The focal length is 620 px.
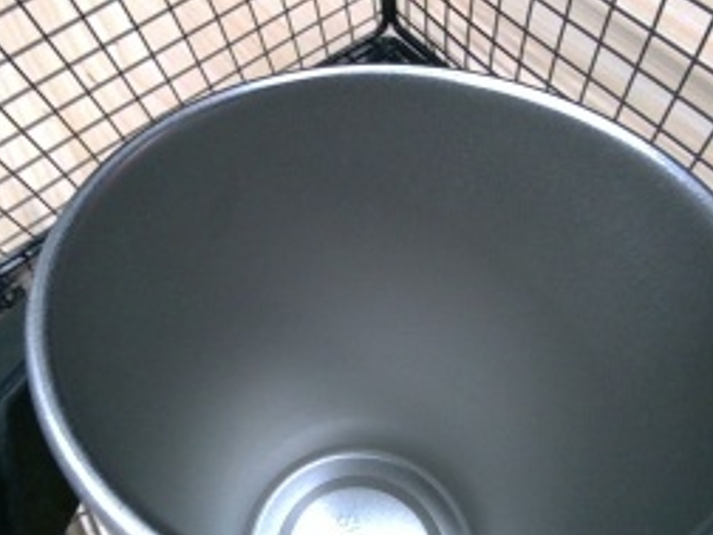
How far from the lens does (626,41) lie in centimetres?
25.2

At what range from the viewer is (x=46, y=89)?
280 millimetres

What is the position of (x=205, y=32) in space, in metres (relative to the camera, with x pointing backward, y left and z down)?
(-0.284, 0.072, -0.112)

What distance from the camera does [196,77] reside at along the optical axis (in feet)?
0.890

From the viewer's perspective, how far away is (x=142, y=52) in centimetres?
28.4

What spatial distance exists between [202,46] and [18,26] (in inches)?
4.27

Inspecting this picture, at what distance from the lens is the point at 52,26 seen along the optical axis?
30.0 cm

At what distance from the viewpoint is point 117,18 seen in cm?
29.7

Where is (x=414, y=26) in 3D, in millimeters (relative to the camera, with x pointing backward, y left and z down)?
(-260, -24, -102)

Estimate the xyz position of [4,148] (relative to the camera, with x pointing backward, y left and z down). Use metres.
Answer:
(-0.265, 0.159, -0.054)

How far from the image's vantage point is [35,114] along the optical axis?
0.273 metres

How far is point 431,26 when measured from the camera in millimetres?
264

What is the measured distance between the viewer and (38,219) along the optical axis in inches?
9.52
